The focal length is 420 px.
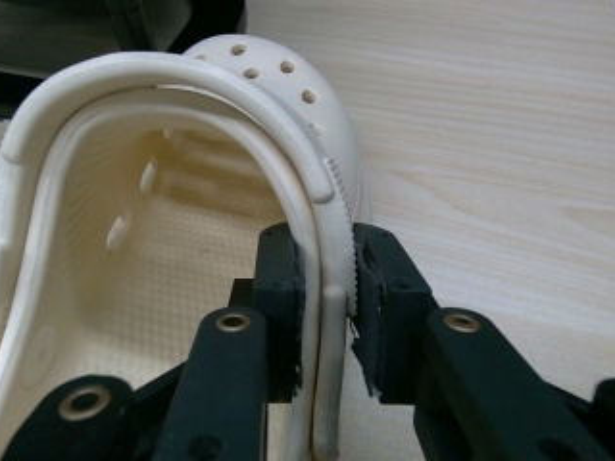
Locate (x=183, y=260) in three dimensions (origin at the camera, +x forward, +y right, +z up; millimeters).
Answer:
(182, -55, -13)

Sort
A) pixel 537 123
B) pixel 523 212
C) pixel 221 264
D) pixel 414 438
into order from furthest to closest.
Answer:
pixel 537 123 > pixel 523 212 > pixel 221 264 > pixel 414 438

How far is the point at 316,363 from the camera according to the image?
91mm

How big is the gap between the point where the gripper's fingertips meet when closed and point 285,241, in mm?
22

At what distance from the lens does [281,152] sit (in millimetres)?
92

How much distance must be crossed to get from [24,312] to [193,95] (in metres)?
0.071

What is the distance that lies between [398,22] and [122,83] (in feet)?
0.923

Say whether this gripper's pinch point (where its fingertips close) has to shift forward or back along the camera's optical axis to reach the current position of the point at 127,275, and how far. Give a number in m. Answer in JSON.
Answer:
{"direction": "forward", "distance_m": 0.058}

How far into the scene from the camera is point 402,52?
0.967 feet

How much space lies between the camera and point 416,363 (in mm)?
78

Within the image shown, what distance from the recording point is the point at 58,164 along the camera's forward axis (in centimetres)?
10.0

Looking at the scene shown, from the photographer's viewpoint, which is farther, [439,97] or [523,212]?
[439,97]

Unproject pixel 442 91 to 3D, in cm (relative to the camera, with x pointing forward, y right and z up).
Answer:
(27.1, 8.6, 8.9)

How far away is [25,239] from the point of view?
4.04 inches

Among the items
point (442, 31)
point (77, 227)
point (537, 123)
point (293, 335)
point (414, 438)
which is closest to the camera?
point (293, 335)

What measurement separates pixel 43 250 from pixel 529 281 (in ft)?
0.633

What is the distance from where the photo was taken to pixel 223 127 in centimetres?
9.3

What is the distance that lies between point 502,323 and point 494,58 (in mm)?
198

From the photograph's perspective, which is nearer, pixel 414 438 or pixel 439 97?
pixel 414 438

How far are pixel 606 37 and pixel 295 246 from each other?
0.336 m

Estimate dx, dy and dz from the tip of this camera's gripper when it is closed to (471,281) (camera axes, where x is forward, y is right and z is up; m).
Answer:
(0.082, 0.071, -0.017)

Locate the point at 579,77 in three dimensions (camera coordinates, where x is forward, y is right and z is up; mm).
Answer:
(281, 178, 100)

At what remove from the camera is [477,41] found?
304 millimetres

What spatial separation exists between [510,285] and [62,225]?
0.181 metres

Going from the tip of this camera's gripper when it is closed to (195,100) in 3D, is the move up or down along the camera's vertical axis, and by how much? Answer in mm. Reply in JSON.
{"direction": "up", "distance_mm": 36}

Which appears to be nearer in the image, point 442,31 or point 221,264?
point 221,264

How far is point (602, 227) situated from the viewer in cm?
21.3
